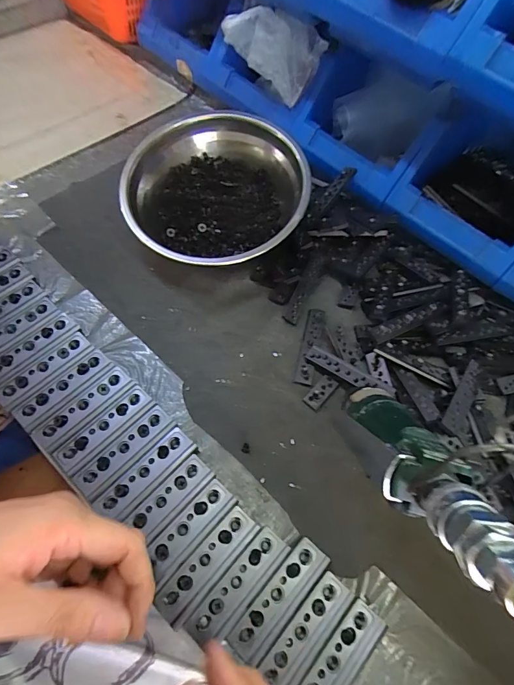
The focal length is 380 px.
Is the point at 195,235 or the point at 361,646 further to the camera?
the point at 195,235

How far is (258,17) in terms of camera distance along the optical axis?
425 mm

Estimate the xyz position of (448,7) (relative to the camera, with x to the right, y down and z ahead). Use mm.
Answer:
(156, -273, 314)

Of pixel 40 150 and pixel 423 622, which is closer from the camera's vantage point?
pixel 423 622

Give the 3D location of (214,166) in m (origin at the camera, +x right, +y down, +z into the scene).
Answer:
(-0.050, -0.207, 0.454)

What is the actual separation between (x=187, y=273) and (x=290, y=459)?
0.23 metres

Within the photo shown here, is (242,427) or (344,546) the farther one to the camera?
(242,427)

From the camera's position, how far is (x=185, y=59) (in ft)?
1.78

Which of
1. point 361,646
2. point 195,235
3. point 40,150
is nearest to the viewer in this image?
point 361,646

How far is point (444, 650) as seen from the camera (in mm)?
269

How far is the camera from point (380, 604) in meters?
0.28

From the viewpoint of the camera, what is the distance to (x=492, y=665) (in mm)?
266

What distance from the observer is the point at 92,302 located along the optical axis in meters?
0.40

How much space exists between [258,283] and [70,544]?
0.30 metres

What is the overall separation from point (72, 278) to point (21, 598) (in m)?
0.31

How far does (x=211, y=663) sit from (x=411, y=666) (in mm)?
169

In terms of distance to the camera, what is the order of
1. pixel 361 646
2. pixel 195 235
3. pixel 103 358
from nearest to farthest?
pixel 361 646
pixel 103 358
pixel 195 235

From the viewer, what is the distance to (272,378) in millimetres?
369

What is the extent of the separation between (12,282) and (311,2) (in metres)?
0.41

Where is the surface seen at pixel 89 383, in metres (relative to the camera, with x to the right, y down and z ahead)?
(-0.153, 0.039, 0.346)

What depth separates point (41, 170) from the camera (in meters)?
0.48

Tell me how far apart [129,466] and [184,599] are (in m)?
0.11

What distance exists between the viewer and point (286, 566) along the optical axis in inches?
11.09
